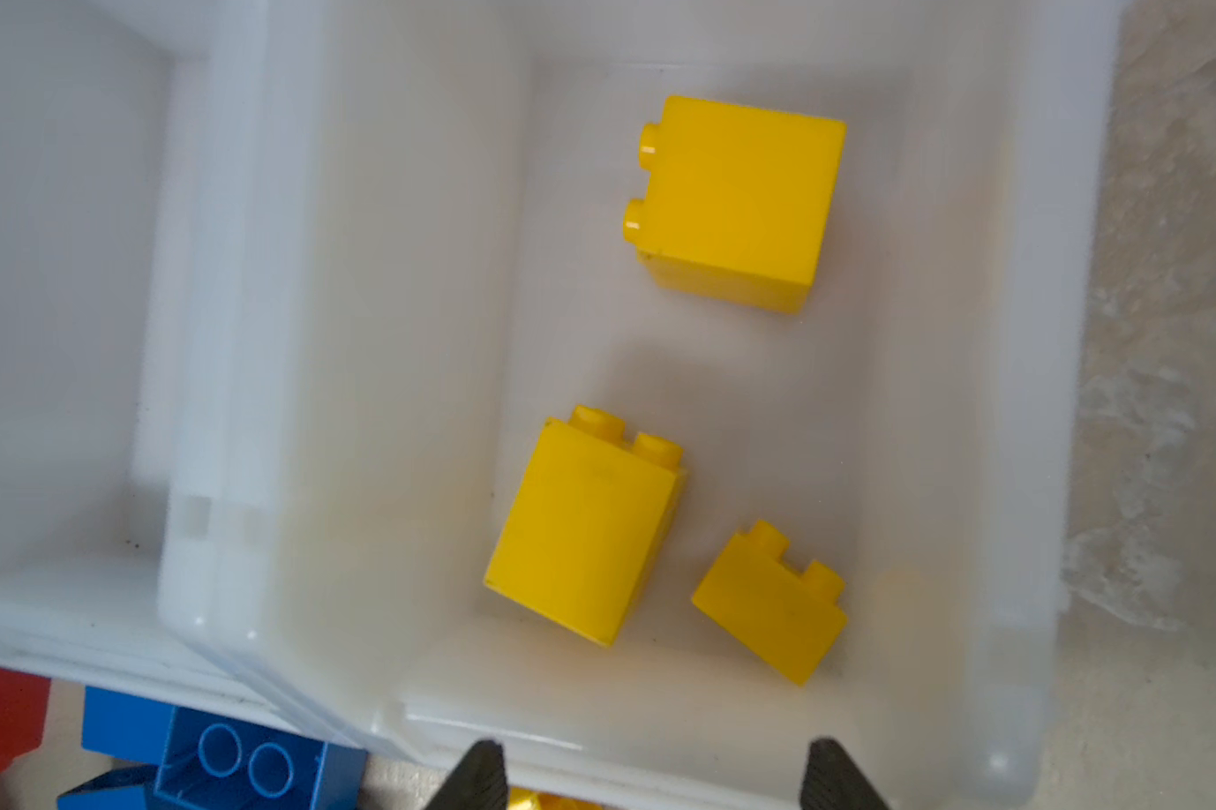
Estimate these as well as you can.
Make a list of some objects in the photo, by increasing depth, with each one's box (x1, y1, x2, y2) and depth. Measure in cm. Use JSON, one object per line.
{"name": "yellow toy block", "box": [624, 96, 846, 313], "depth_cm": 12.6}
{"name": "yellow toy block", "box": [484, 405, 687, 646], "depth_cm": 12.9}
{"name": "yellow toy block", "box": [692, 521, 847, 685], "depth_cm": 13.9}
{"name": "blue toy block", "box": [81, 686, 176, 765], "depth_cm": 17.7}

